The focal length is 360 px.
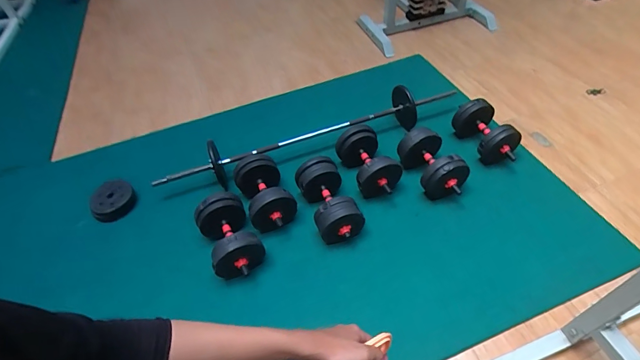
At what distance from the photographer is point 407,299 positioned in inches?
56.46

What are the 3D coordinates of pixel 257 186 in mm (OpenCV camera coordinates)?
(-261, 26, 1504)

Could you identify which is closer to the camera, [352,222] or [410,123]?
[352,222]

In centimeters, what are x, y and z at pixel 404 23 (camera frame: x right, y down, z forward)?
(48.5, -90.3, 208.1)

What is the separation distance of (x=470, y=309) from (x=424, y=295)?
0.554 ft

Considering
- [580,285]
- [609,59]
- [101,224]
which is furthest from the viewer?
[609,59]

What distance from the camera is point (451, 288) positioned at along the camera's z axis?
140.5 centimetres

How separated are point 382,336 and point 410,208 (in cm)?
107.8

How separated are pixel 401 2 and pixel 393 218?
131.7cm

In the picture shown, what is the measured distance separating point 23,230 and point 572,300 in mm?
2264

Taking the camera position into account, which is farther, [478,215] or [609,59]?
[609,59]

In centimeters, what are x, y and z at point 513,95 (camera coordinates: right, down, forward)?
(95.1, -41.3, 177.6)

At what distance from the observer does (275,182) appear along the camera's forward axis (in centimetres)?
149.4

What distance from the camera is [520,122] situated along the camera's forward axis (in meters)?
1.651

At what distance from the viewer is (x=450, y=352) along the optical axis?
1291 mm

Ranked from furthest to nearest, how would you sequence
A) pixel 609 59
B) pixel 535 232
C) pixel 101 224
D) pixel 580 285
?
pixel 609 59 > pixel 101 224 > pixel 535 232 > pixel 580 285

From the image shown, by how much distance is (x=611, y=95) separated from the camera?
172.5 cm

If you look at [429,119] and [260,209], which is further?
[429,119]

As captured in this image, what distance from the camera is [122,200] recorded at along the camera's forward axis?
1556 mm

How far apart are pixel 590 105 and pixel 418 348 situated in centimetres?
138.1

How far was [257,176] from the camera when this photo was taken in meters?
1.474

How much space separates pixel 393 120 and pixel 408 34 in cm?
70.3

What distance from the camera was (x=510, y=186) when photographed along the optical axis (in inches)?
59.63
